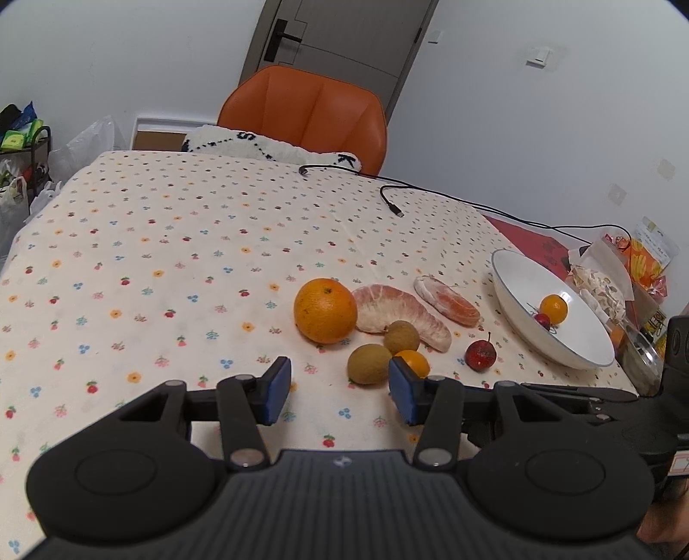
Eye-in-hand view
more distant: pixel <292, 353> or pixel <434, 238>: pixel <434, 238>
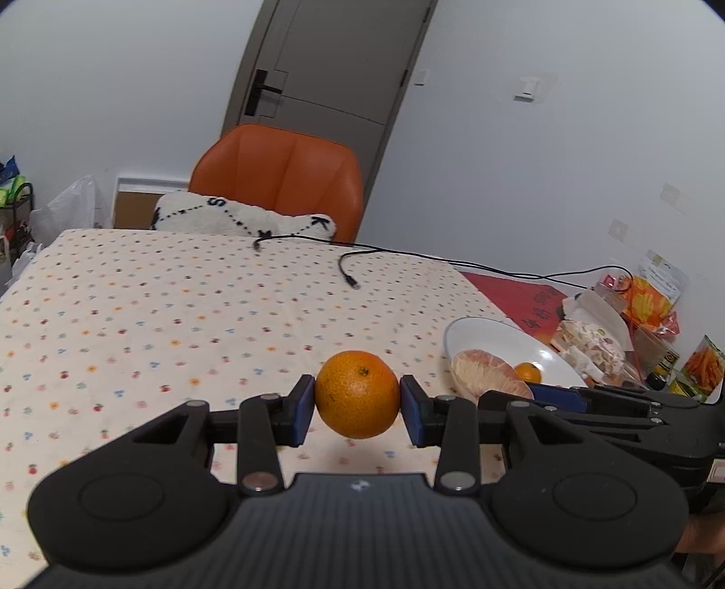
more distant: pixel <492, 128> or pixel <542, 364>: pixel <492, 128>
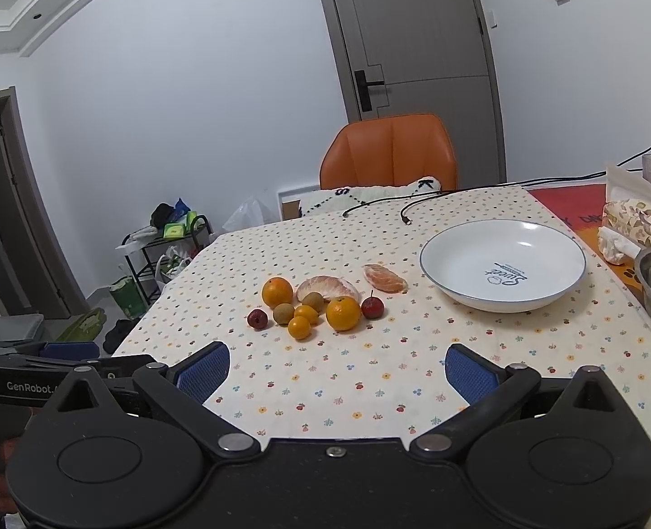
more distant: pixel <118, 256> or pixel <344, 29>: pixel <118, 256>
